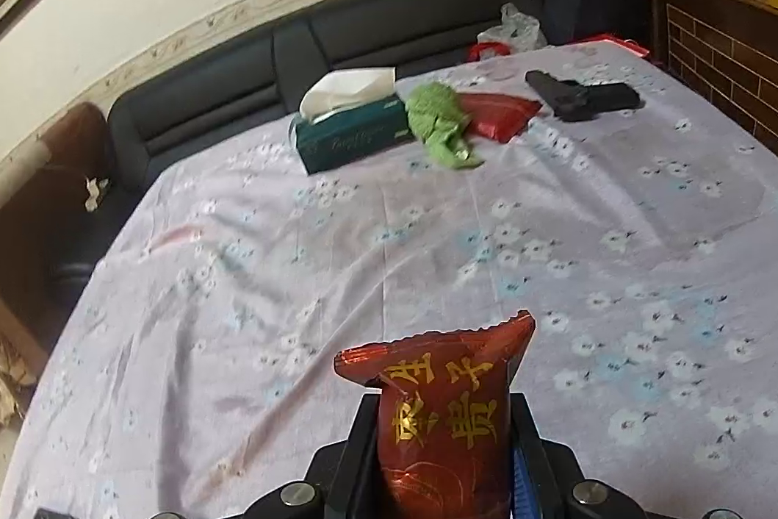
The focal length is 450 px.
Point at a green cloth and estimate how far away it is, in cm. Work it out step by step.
Location: (444, 125)
Opposite edges: (414, 136), (469, 119)
Apparent span = √((469 − 414)² + (136 − 119)²) = 58 px
Physical span ≈ 6.6 cm
Distance from the camera = focal length × physical span / apparent span = 450 × 6.6 / 58 = 51.2 cm
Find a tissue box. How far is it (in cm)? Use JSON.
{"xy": [352, 125], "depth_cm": 50.9}
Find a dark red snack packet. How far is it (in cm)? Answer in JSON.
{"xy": [447, 434], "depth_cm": 8.9}
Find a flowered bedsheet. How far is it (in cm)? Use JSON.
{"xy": [374, 242], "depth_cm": 41.2}
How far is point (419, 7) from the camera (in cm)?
129.3
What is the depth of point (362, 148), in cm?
52.4
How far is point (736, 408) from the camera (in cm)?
22.5
